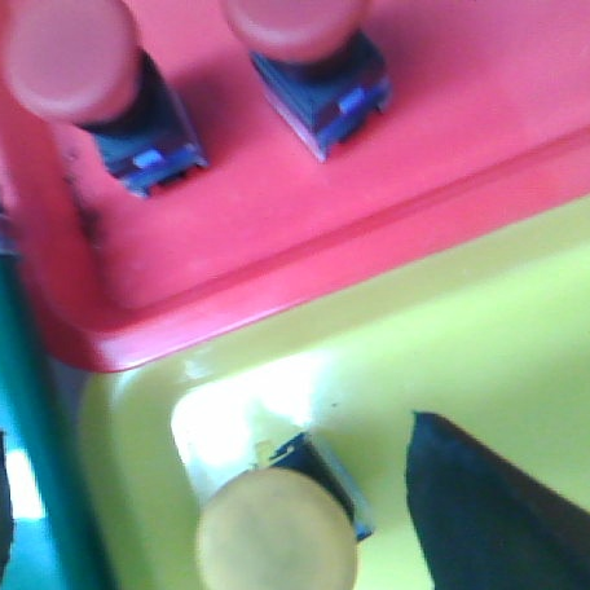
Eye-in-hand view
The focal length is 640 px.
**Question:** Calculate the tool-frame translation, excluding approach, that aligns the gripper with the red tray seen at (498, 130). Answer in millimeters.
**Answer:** right by 97, then up by 47

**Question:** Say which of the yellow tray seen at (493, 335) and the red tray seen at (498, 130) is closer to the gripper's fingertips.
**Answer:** yellow tray

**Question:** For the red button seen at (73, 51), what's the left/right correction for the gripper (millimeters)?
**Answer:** left by 38

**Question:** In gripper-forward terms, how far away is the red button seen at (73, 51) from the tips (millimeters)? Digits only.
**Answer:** 84

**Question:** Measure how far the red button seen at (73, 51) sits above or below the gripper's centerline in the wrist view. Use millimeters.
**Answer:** up by 72

